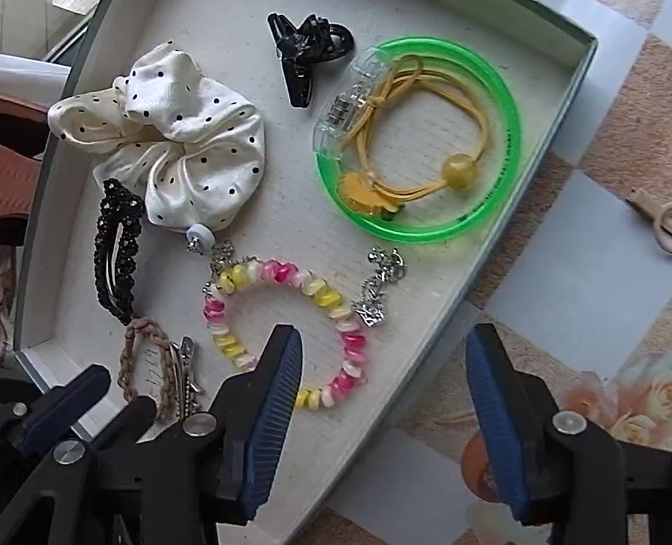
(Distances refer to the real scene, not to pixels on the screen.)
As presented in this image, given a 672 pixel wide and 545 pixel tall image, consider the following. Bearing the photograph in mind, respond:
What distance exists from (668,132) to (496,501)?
180mm

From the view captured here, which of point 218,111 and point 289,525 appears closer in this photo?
point 218,111

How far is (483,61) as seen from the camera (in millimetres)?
140

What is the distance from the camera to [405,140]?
0.557ft

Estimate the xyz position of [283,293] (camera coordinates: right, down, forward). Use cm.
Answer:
(-2.3, 0.9, 19.9)

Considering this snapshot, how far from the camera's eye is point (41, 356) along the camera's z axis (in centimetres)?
26.5

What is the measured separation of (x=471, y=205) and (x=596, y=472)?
0.391ft

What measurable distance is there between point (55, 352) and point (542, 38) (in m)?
0.337

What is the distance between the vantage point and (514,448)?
0.247 feet

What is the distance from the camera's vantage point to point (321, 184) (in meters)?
0.184

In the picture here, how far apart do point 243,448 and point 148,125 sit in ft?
0.534

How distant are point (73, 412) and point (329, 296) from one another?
13.1cm

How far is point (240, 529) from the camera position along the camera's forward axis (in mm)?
235

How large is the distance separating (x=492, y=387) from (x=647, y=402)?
12.0 cm

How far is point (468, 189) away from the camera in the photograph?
16.4cm

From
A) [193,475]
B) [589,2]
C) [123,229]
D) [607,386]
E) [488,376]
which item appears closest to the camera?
[193,475]

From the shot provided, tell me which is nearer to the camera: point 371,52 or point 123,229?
point 371,52

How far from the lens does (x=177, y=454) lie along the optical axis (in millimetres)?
75

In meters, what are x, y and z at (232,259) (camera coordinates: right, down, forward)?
(-0.047, -0.005, 0.205)

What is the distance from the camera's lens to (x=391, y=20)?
0.534 ft

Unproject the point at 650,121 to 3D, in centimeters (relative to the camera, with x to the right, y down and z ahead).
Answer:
(12.1, -5.6, 13.8)

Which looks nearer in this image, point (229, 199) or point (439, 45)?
point (439, 45)

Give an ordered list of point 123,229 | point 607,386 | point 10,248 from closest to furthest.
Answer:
point 607,386, point 123,229, point 10,248
